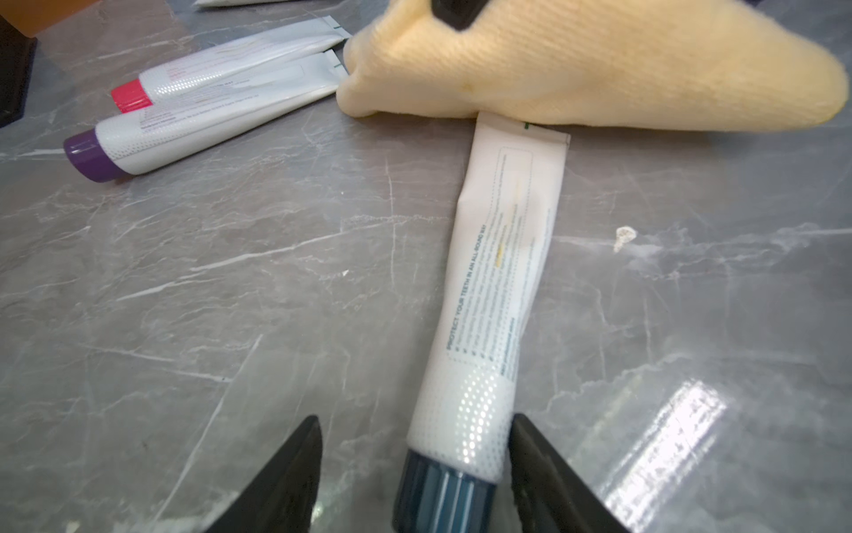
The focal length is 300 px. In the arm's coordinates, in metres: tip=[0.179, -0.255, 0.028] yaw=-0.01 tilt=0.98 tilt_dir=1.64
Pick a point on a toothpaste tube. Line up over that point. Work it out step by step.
Toothpaste tube: pixel (498, 258)
Spot straight below the gripper: (417, 430)
Error right in the picture ≈ 0.033 m
Error up in the picture ≈ 0.058 m
Picture right, in the arm's axes = (cos(yaw), sin(yaw)) = (cos(-0.01), sin(-0.01)) = (1.000, -0.010)
Picture up, in the arm's axes = (-sin(yaw), cos(yaw)) = (0.010, 1.000)
Move = error right * picture right + error up * picture up = 0.033 * (1.000, -0.010) + 0.058 * (0.010, 1.000) = (0.034, 0.058) m
Goal = tip + move = (0.179, -0.255) + (0.034, 0.058) = (0.213, -0.197) m
Distance to move = sqrt(0.034^2 + 0.058^2) = 0.067 m
Lined up before moving (within 0.02 m)? 0.067 >= 0.02, so no
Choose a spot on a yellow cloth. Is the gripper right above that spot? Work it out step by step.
Yellow cloth: pixel (599, 64)
Spot straight below the gripper: (417, 430)
Error right in the picture ≈ 0.073 m
Error up in the picture ≈ 0.112 m
Picture right, in the arm's axes = (cos(yaw), sin(yaw)) = (cos(-0.01), sin(-0.01)) = (1.000, -0.010)
Picture up, in the arm's axes = (-sin(yaw), cos(yaw)) = (0.010, 1.000)
Move = error right * picture right + error up * picture up = 0.073 * (1.000, -0.010) + 0.112 * (0.010, 1.000) = (0.074, 0.111) m
Goal = tip + move = (0.179, -0.255) + (0.074, 0.111) = (0.253, -0.144) m
Distance to move = sqrt(0.074^2 + 0.111^2) = 0.133 m
Lined up (within 0.02 m)? 0.133 >= 0.02, so no
